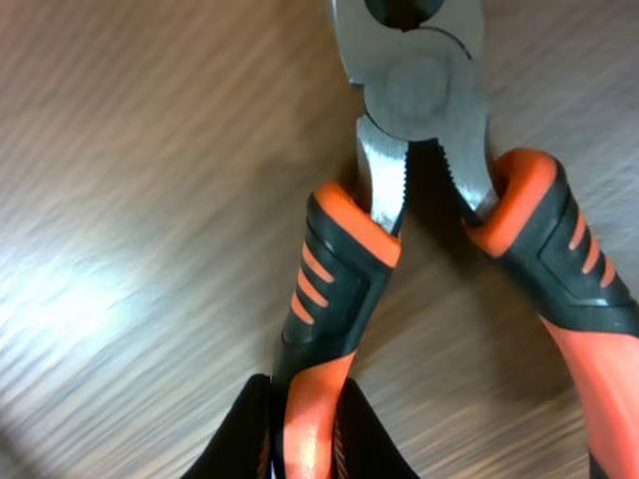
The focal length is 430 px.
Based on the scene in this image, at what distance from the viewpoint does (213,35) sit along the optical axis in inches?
3.05

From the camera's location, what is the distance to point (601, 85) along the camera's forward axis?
0.258 ft

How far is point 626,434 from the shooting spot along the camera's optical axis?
0.234ft

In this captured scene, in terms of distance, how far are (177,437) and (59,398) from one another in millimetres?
32

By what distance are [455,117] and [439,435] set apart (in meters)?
0.077

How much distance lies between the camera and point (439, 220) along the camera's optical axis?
3.44 inches

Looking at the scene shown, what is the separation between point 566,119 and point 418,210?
31 mm

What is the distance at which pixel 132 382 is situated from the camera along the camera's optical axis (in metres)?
0.104

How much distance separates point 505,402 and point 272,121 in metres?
0.082

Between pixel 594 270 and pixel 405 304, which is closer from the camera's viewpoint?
pixel 594 270

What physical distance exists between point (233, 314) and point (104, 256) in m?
0.031

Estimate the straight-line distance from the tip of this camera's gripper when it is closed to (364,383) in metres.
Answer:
0.016

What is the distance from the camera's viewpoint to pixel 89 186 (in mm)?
88

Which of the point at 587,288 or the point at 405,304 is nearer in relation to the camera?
the point at 587,288

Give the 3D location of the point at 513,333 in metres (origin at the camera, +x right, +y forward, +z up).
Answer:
(0.042, 0.095, -0.020)

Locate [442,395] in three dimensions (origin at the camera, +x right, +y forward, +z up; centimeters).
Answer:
(2.8, 10.1, -3.6)

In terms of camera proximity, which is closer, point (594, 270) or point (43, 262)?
point (594, 270)

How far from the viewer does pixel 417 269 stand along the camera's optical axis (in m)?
0.091

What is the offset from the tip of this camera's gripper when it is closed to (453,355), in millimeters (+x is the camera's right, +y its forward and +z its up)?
(34, 3, 9)

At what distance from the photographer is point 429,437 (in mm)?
106

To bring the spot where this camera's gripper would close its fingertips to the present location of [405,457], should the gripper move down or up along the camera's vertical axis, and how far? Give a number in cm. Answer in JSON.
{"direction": "down", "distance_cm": 2.0}

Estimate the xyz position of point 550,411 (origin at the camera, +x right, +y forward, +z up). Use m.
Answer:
(0.053, 0.102, -0.040)

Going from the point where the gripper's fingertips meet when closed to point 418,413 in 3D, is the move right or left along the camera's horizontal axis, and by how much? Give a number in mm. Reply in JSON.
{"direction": "right", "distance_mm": 28}

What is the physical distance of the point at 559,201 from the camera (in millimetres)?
68
